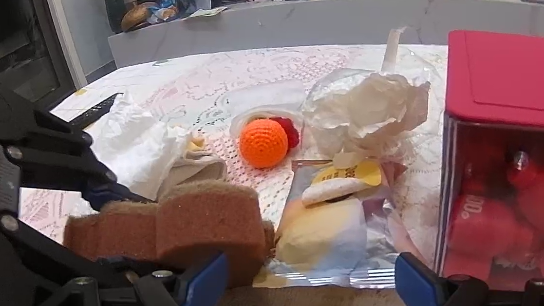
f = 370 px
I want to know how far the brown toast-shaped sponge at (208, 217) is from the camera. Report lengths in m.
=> roughly 0.165 m
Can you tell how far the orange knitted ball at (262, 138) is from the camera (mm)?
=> roughly 294 mm
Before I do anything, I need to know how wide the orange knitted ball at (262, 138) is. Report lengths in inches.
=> roughly 1.6 in
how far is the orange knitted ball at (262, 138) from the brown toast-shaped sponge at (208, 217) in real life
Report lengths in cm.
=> roughly 13.8 cm
